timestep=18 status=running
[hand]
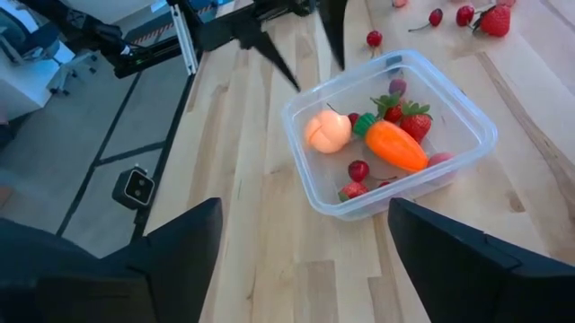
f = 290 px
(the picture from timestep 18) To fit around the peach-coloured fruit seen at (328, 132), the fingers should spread 5 cm.
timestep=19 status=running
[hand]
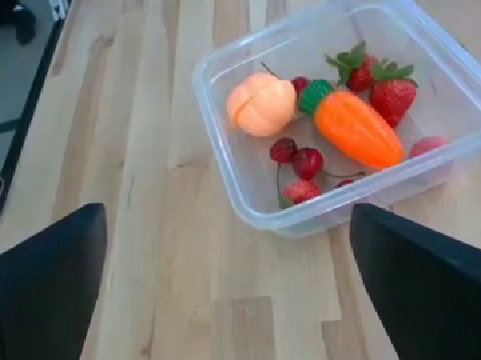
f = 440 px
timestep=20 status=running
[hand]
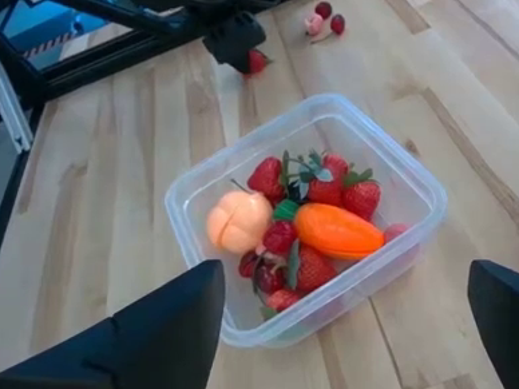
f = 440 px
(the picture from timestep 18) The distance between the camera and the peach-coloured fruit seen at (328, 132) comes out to 34 cm.
